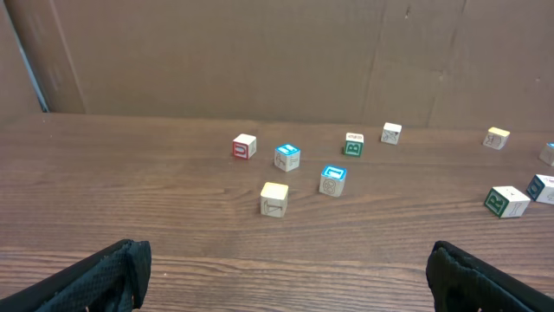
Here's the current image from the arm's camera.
Along the approach vector, what's the offset from the TCP to the whitish printed cube at pixel (x=506, y=202)?

22.5 cm from the fingertips.

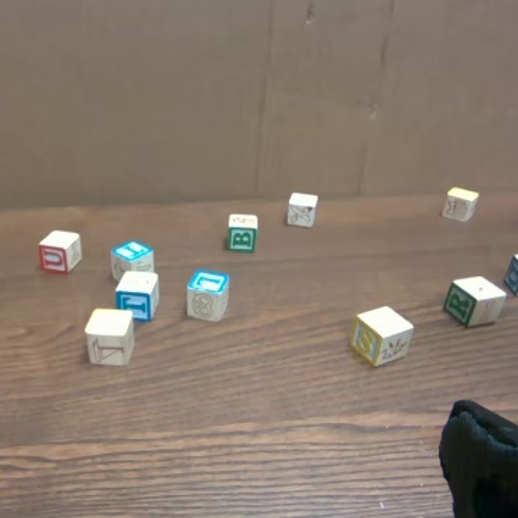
Along the approach vector, what's the offset from the TCP to the tree-printed cube at pixel (x=474, y=302)?

26.2 cm from the fingertips.

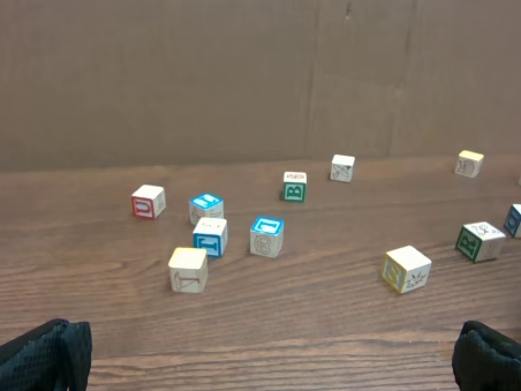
Along the approach vector, what's the offset from the TCP to the tree-printed cube at pixel (x=480, y=242)?

26.0 cm from the fingertips.

